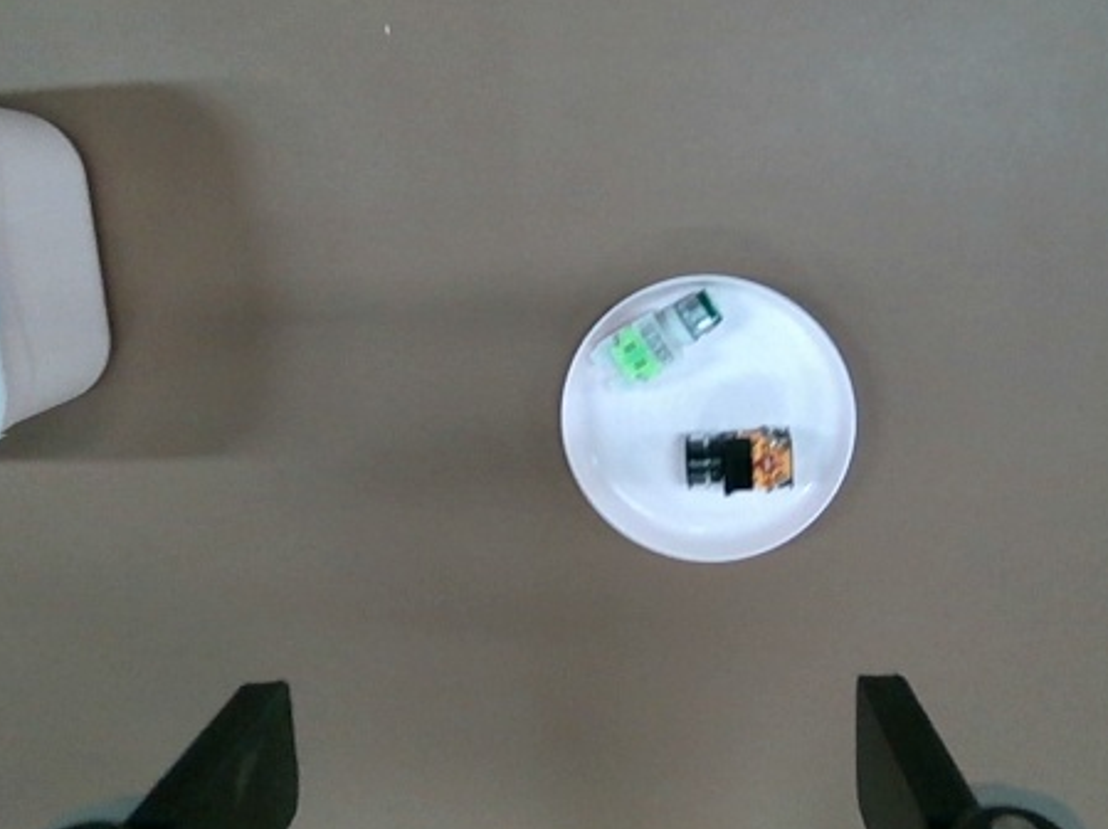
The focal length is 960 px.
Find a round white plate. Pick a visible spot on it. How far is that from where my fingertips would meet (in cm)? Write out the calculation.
Where the fingertips would meet: pixel (574, 696), depth: about 16.4 cm
Round white plate: pixel (766, 371), depth: about 60.4 cm
Ahead = object depth - fingertip depth = 60.4 - 16.4 = 44.0 cm
Right of the fingertips: about 9.2 cm
Down from the fingertips: about -4.6 cm
Total distance = sqrt(ahead^2 + right^2 + down^2) = sqrt(44.0^2 + 9.2^2 + (-4.6)^2) = 45.2 cm
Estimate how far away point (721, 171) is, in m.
0.589
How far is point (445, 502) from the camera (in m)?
0.654
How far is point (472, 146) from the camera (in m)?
0.607
